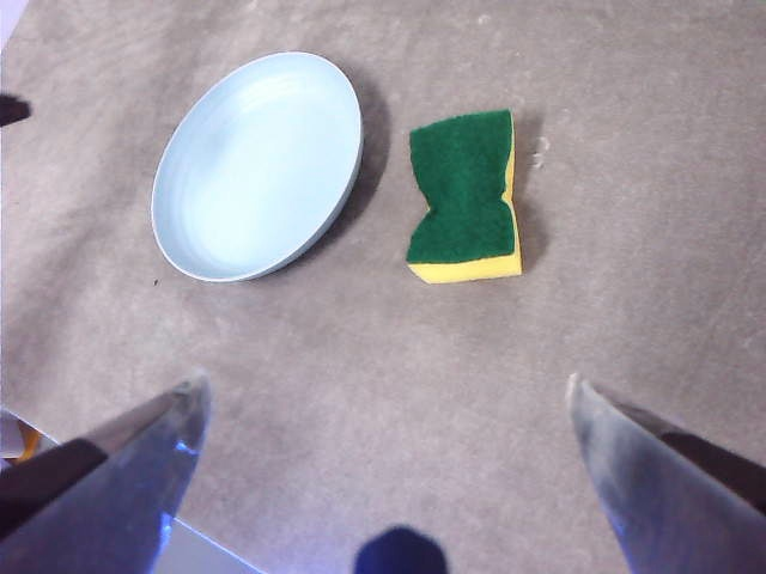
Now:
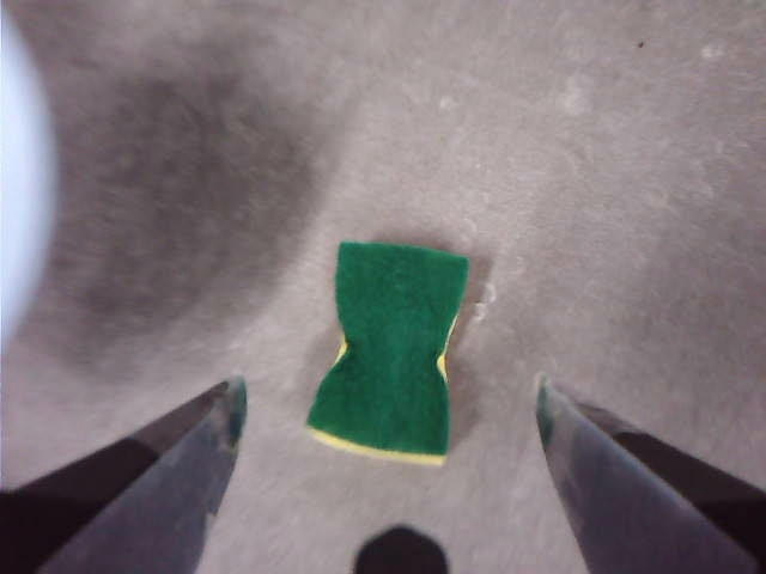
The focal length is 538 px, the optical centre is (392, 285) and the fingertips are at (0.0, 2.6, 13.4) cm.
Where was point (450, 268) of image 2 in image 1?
[497, 120]
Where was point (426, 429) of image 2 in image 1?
[494, 235]
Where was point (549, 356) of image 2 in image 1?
[604, 175]
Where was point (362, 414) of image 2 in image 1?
[444, 240]
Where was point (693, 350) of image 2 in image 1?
[738, 131]
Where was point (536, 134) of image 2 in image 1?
[562, 13]
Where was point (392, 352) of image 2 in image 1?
[460, 193]
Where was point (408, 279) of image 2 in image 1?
[463, 137]
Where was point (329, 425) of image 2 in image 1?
[421, 255]
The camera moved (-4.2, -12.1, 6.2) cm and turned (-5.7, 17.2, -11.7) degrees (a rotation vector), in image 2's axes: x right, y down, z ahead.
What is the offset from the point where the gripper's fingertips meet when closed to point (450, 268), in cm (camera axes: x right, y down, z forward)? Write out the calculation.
Same point in image 1: (497, 120)
Lens distortion: small
With the camera's turn undone = (497, 120) rotated by (5.7, -17.2, 11.7) degrees = (373, 73)
Parallax in y = 73 − 268 = -195 px
Pixels from centre = 73 − 285 = -212 px
Depth = (focal length × move down − pixels from centre × move ahead) ÷ parallax = (538 × (-12.1) − (-212) × 6.2) ÷ (-195) = (-6509.8 − (-1314.4)) ÷ (-195) = -5195.4 ÷ (-195) = 26.6 cm
Right of the camera = (x − centre x) × depth ÷ focal length = (450 − 392) × 26.6 ÷ 538 = 2.9 cm
Down from the camera = (y − centre y) × depth ÷ focal length = (268 − 285) × 26.6 ÷ 538 = -0.8 cm
Offset = (right, down, depth) − fingertips = (2.9, -0.8, 26.6) − (0.0, 2.6, 13.4) = (2.9, -3.4, 13.2) cm
Between the fingers? no
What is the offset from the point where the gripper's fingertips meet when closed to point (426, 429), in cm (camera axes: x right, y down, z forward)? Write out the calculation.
Same point in image 1: (494, 235)
Lens distortion: small
With the camera's turn undone = (494, 235) rotated by (5.7, -17.2, 11.7) degrees = (346, 187)
Parallax in y = 187 − 429 = -242 px
Pixels from centre = 187 − 285 = -98 px
Depth = (focal length × move down − pixels from centre × move ahead) ÷ parallax = (538 × (-12.1) − (-98) × 6.2) ÷ (-242) = (-6509.8 − (-607.6)) ÷ (-242) = -5902.2 ÷ (-242) = 24.4 cm
Right of the camera = (x − centre x) × depth ÷ focal length = (426 − 392) × 24.4 ÷ 538 = 1.5 cm
Down from the camera = (y − centre y) × depth ÷ focal length = (429 − 285) × 24.4 ÷ 538 = 6.5 cm
Offset = (right, down, depth) − fingertips = (1.5, 6.5, 24.4) − (0.0, 2.6, 13.4) = (1.5, 3.9, 11.0) cm
Between the fingers? no
